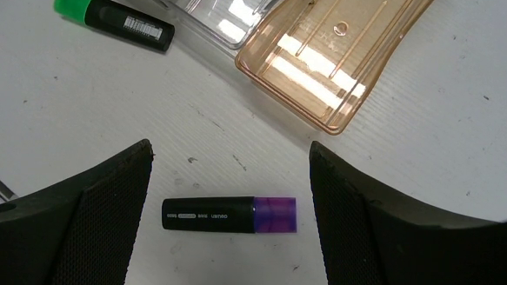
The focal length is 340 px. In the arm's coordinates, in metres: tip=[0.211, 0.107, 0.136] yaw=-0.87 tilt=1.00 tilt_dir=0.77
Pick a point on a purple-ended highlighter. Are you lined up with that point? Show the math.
Purple-ended highlighter: at (242, 214)
Spot straight below the gripper: (253, 148)
Offset right in the picture ≈ -0.006 m
Offset up in the picture ≈ -0.050 m
Picture right, in the arm's axes = (cos(yaw), sin(yaw)) = (cos(-0.87), sin(-0.87)) = (0.645, -0.764)
Picture up, in the arm's axes = (-sin(yaw), cos(yaw)) = (0.764, 0.645)
Move = offset right × picture right + offset up × picture up = -0.006 × (0.645, -0.764) + (-0.050) × (0.764, 0.645) = (-0.042, -0.028) m
Goal = tip + move = (0.211, 0.107) + (-0.042, -0.028) = (0.169, 0.079) m
Distance to move = √((-0.042)² + (-0.028)²) = 0.050 m
Lined up (within 0.02 m)? 0.050 ≥ 0.02, so no
